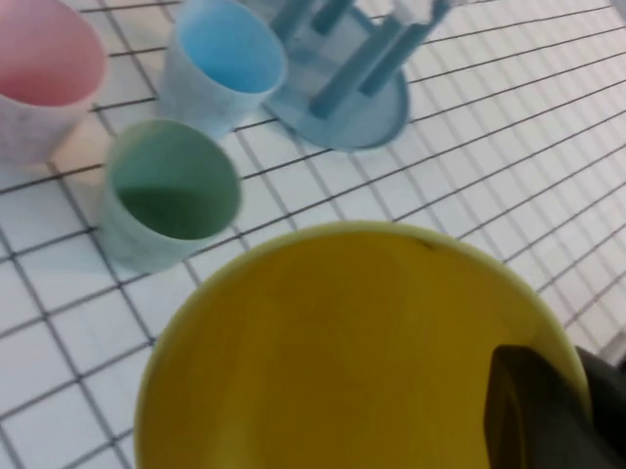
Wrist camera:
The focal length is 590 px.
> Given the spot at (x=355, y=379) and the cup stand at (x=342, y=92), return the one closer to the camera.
the spot at (x=355, y=379)
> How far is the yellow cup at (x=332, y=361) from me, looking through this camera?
around 16.1 centimetres
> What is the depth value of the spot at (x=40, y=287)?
around 35.9 centimetres
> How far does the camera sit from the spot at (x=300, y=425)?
around 15.9 centimetres
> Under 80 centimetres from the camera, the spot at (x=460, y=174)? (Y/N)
Y
